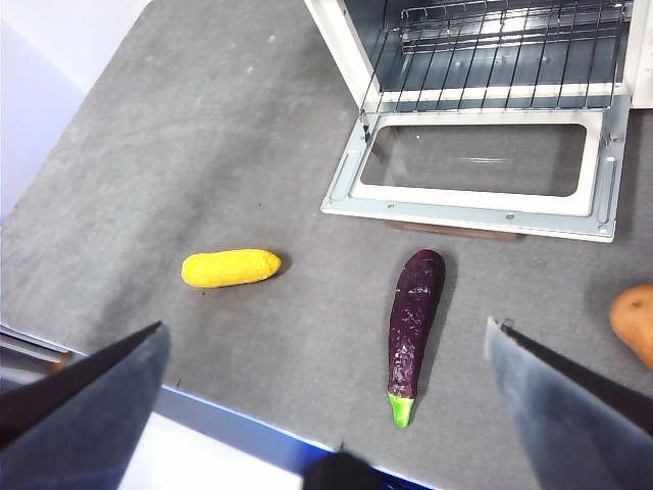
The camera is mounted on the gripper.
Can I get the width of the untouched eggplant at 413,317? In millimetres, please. About 35 mm across.
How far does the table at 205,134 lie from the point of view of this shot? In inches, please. The camera is 29.1 in from the table at 205,134.
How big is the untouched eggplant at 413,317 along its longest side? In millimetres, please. Around 157 mm, longest side.
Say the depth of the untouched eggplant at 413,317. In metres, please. It's 0.437 m away.
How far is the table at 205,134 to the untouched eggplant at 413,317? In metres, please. approx 0.480 m
